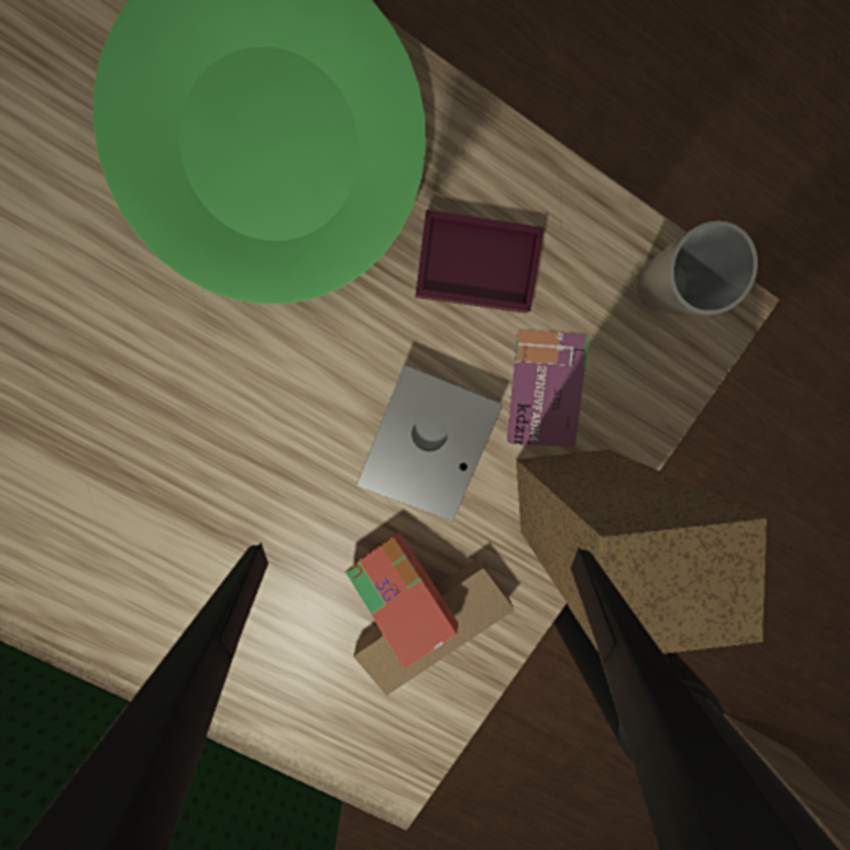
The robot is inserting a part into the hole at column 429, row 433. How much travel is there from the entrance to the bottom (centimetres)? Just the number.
0.7
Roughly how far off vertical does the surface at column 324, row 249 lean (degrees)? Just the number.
71
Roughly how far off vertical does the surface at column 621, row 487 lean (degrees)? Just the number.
0
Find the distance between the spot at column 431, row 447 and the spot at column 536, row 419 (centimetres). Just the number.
8.4
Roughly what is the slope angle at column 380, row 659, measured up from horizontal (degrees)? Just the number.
0
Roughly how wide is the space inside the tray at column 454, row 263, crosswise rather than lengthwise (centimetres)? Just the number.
4.8
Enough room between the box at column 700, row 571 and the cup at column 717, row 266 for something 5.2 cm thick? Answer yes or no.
yes
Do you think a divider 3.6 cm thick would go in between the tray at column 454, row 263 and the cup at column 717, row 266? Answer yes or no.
yes
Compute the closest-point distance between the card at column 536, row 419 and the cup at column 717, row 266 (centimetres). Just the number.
4.5
